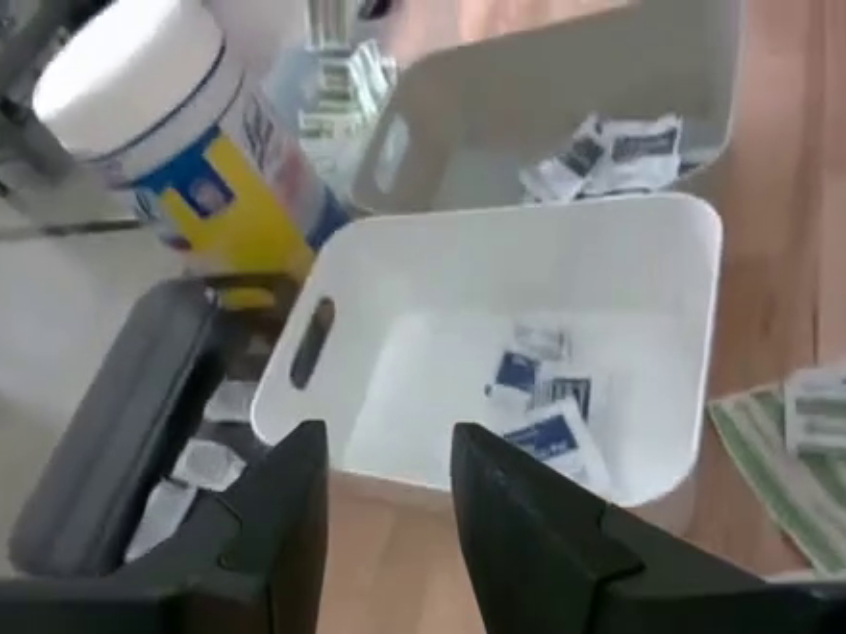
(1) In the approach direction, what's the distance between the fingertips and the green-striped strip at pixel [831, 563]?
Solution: About 8.8 cm.
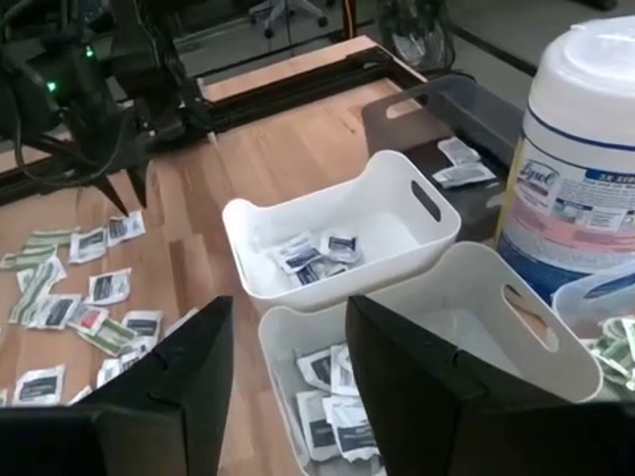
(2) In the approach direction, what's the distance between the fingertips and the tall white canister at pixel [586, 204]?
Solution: About 16.9 cm.
